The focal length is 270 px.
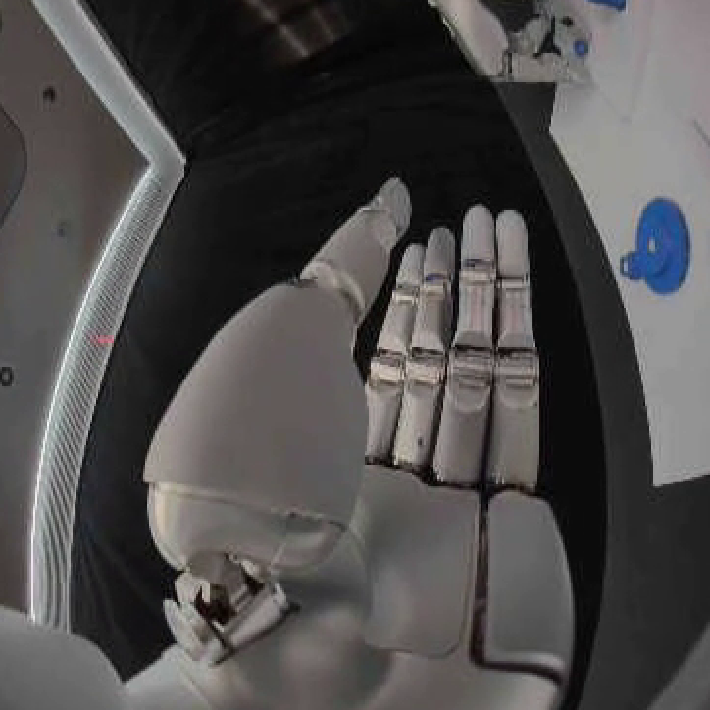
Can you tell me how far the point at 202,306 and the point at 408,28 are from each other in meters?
1.30

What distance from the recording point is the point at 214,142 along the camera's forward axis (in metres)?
1.31

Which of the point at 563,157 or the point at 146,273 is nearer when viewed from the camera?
the point at 563,157

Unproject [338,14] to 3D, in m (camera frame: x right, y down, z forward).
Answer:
(-0.048, -1.156, 0.753)

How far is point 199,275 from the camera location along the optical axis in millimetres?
1018

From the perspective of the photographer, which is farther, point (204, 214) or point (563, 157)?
point (204, 214)

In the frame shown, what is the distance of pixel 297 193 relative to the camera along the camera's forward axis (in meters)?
0.94

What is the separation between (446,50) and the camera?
0.80 metres

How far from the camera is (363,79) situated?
96.1cm

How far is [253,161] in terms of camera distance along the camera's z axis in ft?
3.62

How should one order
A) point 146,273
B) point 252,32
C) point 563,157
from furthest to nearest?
point 146,273 > point 252,32 > point 563,157

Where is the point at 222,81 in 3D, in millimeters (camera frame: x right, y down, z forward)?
(-711, -1170, 1005)

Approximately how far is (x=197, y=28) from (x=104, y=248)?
109.7 cm

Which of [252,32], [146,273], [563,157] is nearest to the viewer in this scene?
[563,157]

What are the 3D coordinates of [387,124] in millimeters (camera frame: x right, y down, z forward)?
(139, -715, 875)

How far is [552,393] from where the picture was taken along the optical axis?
1.587ft

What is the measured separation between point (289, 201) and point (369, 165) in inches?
13.05

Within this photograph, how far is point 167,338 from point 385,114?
120.7cm

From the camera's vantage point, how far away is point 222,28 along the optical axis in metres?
0.78

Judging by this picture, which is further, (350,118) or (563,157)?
(350,118)

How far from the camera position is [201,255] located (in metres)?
1.05

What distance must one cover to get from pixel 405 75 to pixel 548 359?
3.642 ft

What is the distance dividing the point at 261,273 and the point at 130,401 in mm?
840
